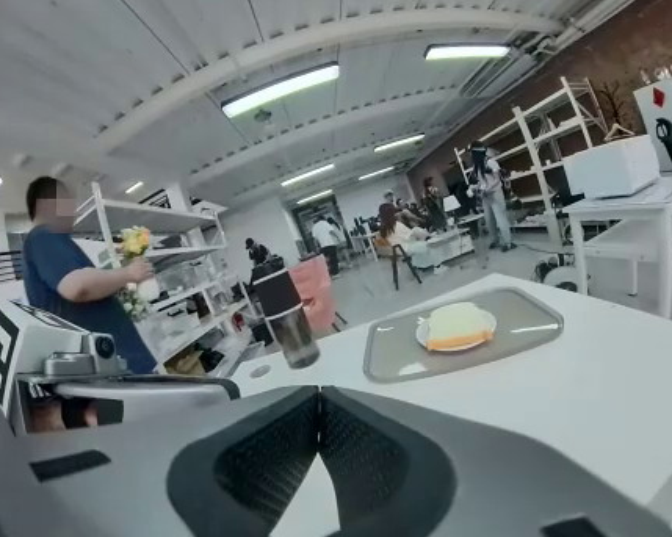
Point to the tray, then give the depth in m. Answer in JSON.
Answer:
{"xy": [530, 318], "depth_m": 0.440}

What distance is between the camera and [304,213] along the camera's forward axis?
572.9cm

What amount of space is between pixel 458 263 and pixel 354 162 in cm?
351.4

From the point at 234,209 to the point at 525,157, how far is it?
20.995 feet

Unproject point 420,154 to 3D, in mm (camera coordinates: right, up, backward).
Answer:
(2201, 2971, -5706)

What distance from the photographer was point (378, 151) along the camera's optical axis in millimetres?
5587

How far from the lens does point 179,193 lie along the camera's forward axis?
11.470 feet

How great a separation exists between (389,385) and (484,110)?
626.1 centimetres

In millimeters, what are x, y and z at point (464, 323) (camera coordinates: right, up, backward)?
(243, -101, -413)

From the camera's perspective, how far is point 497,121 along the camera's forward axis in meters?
4.07

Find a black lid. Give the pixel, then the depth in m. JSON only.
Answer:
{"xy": [263, 271], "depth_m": 0.518}

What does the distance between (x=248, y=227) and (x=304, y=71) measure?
4.26m

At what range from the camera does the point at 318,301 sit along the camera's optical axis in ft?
8.26

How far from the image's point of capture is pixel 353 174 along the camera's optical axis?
5641mm

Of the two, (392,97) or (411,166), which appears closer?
(392,97)

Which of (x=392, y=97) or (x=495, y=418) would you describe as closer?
(x=495, y=418)

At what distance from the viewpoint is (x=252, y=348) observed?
2.74 metres

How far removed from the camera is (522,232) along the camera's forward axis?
403.4 cm

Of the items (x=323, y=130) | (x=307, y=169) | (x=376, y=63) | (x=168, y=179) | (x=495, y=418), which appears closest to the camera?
(x=495, y=418)
